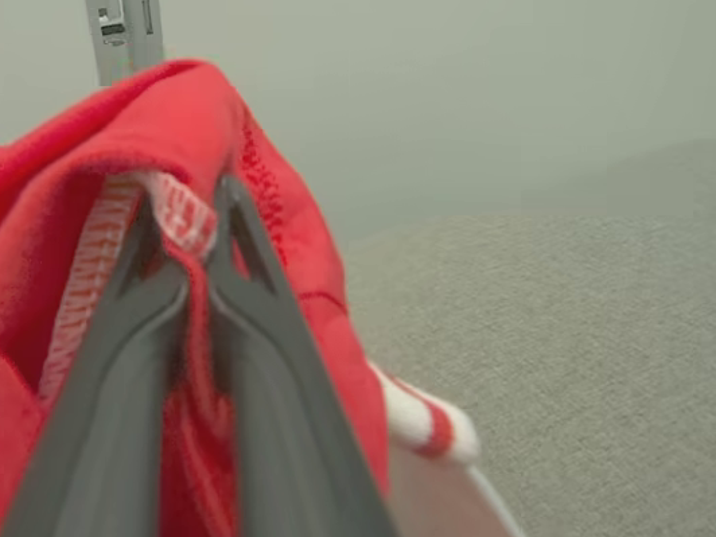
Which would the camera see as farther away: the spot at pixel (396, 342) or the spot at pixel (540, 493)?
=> The spot at pixel (396, 342)
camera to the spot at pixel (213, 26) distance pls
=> 0.638 meters
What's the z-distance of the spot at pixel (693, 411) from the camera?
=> 0.342 meters
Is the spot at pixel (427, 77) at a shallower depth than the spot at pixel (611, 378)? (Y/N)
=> N
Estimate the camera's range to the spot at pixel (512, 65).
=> 0.867 meters
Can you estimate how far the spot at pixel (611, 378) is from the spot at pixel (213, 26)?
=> 0.481 meters
